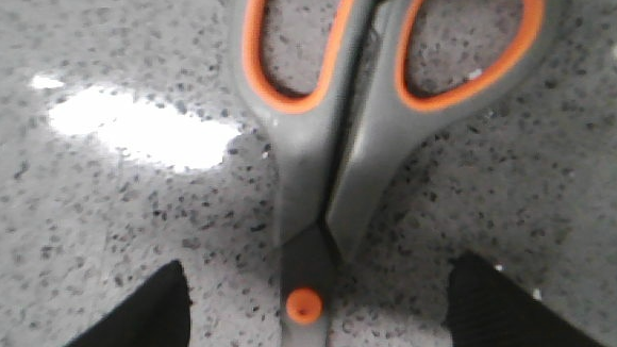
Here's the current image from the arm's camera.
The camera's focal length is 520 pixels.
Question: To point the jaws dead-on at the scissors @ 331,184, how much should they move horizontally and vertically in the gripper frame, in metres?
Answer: 0.002 metres to the right / 0.013 metres up

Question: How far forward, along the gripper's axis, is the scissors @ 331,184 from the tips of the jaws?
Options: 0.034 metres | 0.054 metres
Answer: 0.034 metres

